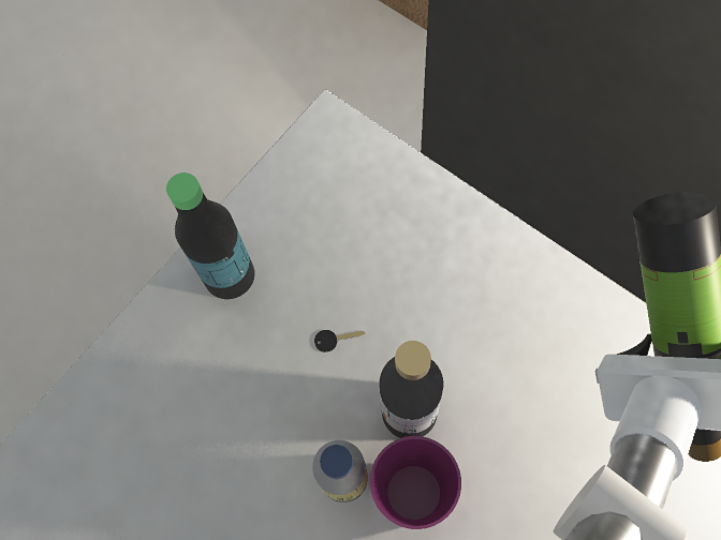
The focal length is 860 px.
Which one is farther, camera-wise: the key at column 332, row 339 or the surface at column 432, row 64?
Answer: the surface at column 432, row 64
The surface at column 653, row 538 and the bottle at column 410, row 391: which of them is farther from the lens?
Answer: the bottle at column 410, row 391
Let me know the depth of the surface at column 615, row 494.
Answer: 20.5 inches
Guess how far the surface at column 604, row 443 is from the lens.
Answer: 36.1 inches
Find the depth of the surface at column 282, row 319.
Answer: 38.5 inches
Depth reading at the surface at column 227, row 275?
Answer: 36.4 inches
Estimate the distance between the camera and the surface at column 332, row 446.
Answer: 31.6 inches
